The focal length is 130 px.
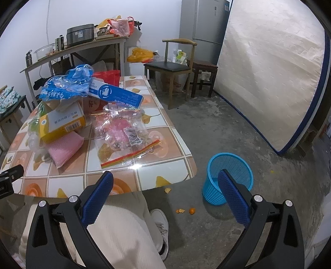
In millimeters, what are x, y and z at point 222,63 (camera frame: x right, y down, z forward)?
(819, -1027, 1526)

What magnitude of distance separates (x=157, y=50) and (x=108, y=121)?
217.4 centimetres

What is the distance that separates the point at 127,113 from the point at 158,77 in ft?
4.693

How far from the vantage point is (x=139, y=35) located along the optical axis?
1750 mm

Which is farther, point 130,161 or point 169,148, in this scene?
point 169,148

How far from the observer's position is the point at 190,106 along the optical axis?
139.5cm

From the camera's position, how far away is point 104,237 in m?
0.149

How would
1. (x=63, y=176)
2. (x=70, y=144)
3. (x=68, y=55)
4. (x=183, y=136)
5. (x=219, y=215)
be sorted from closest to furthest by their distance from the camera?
(x=63, y=176), (x=70, y=144), (x=219, y=215), (x=183, y=136), (x=68, y=55)

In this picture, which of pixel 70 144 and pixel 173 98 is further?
pixel 173 98

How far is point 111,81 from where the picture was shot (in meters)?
0.337

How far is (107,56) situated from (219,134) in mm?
1841

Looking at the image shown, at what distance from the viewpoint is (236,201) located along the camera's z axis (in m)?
0.071

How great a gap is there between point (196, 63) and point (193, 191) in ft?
4.329

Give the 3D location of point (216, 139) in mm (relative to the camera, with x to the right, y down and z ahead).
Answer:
(424, 45, 1021)

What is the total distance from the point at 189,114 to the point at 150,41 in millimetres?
1643

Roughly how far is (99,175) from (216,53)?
7.109 feet

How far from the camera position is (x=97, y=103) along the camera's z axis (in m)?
0.323

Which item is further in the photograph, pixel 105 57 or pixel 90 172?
pixel 105 57

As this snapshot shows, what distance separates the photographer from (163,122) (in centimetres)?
33.5

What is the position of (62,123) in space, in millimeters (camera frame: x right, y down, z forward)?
(-220, -25, 211)

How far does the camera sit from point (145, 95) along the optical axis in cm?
44.7

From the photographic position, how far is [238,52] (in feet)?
3.924

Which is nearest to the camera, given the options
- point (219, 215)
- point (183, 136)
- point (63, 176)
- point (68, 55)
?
point (63, 176)
